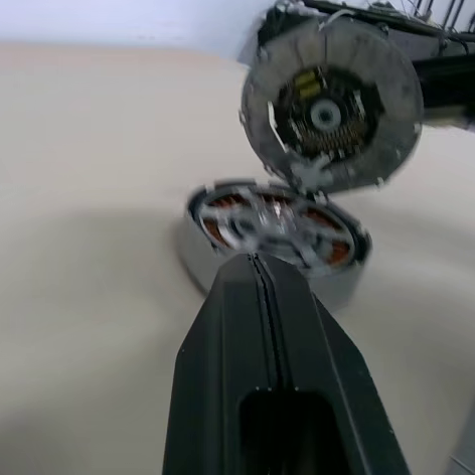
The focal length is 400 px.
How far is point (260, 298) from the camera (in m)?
0.071
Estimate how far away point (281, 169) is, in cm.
19.0
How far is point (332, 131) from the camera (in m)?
0.166
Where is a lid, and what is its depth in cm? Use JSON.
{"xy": [332, 113], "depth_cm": 16.1}
